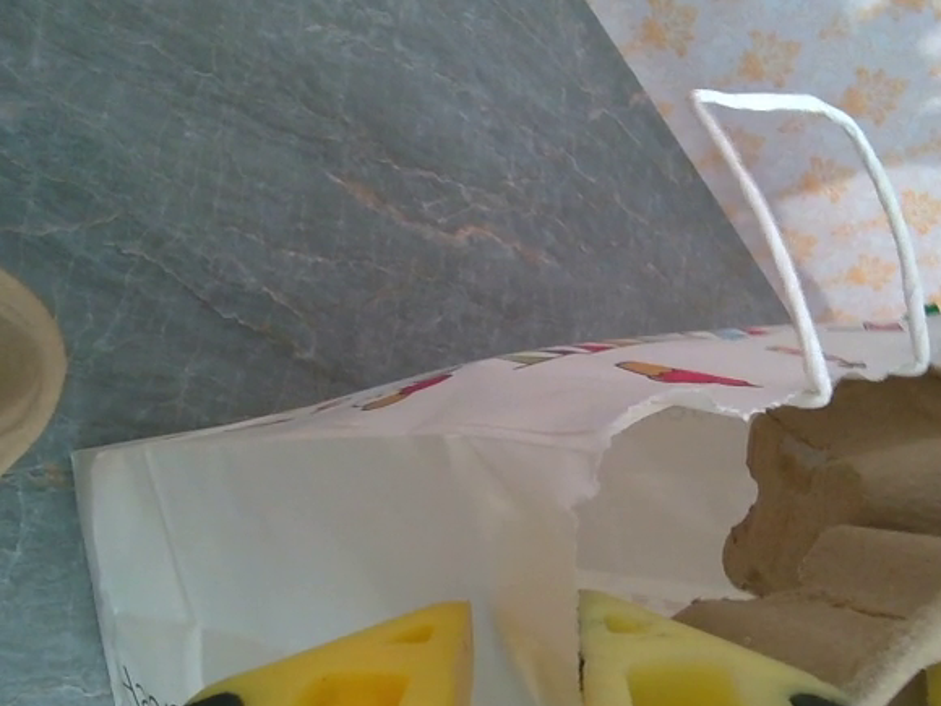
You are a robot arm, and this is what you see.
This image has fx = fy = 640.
Query: If the gripper is at the image centre, which way, left or right, must it move in the image to get away from the brown cup carrier at pixel (30, 336)? Return JSON.
Result: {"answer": "right"}
Query: If you had to nudge the brown cup carrier at pixel (30, 336) out of the gripper's reach, which direction, left or right, in the camera frame would you nudge it? Return JSON.
Result: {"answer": "left"}
